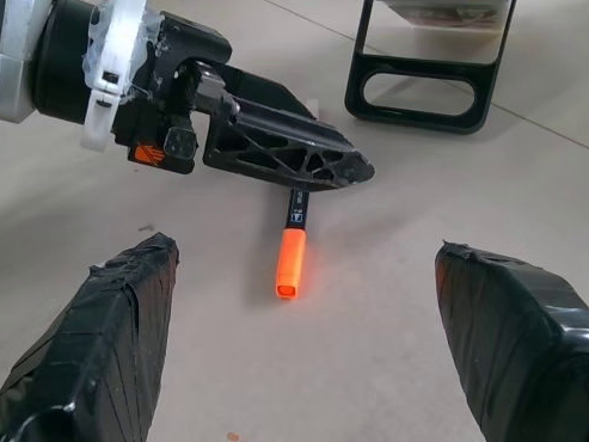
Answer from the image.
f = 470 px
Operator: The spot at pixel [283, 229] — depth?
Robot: 21.1 cm
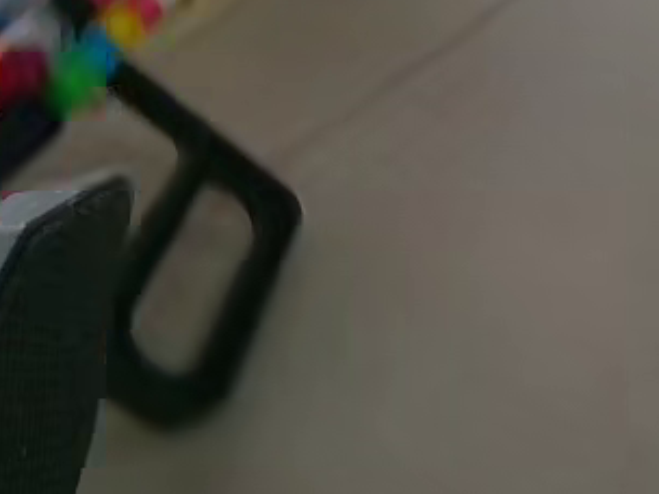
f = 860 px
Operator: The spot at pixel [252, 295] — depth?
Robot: 20.5 cm
